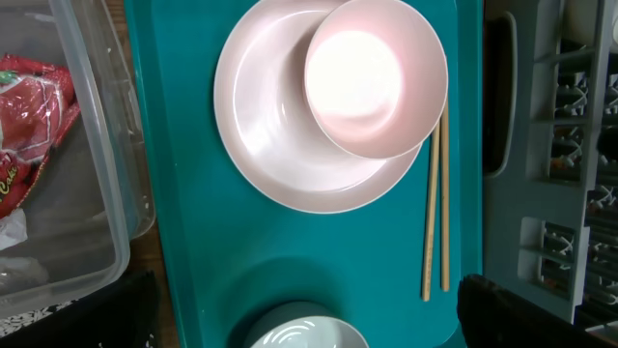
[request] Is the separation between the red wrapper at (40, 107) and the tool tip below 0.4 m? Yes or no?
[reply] yes
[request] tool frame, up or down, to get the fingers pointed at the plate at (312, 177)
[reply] To aim directly at the plate at (312, 177), the end effector must shift, in its own frame, down.
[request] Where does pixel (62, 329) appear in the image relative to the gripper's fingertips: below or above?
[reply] Pixel (62, 329) appears below the gripper's fingertips in the image.
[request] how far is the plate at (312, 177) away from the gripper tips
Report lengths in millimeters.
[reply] It's 184 mm.
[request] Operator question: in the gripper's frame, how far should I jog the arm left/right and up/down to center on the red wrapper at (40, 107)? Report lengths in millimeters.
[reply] The alignment correction needed for the red wrapper at (40, 107) in the end effector's frame is 178 mm to the left and 22 mm up.
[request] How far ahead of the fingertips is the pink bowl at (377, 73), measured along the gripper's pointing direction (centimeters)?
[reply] Approximately 22.1 cm.
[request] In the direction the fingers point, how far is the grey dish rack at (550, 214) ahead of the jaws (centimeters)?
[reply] Something like 16.1 cm.
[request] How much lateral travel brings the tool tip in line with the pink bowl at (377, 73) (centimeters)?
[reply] Roughly 6.0 cm to the right for the pink bowl at (377, 73).
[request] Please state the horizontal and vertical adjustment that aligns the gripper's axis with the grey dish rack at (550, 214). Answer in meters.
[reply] The alignment correction needed for the grey dish rack at (550, 214) in the gripper frame is 0.213 m to the right and 0.079 m down.
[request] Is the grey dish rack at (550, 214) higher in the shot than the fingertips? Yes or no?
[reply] Yes.
